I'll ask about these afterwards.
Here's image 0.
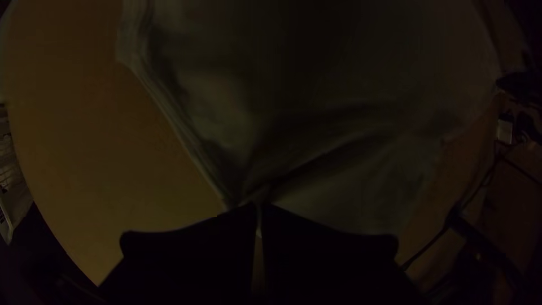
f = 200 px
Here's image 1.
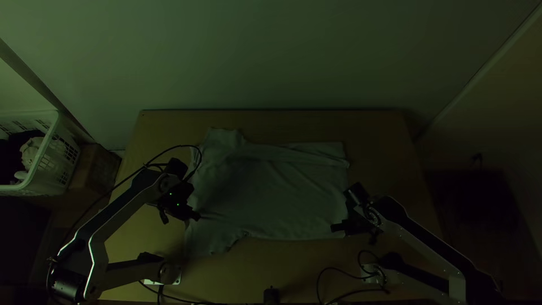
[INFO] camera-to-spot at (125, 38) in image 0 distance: 10 cm.
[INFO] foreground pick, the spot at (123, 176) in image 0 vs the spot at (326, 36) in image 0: The spot at (326, 36) in image 0.
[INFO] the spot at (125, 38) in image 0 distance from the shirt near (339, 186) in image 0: 20 cm.
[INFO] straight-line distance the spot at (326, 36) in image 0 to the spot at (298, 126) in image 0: 7 cm.
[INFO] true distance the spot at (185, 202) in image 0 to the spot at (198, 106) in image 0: 8 cm.
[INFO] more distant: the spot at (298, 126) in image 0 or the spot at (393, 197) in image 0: The spot at (393, 197) in image 0.
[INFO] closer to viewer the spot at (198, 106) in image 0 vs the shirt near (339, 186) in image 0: The spot at (198, 106) in image 0.
